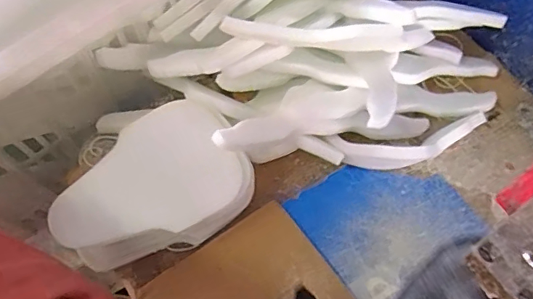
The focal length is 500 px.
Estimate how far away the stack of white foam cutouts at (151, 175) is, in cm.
46.8
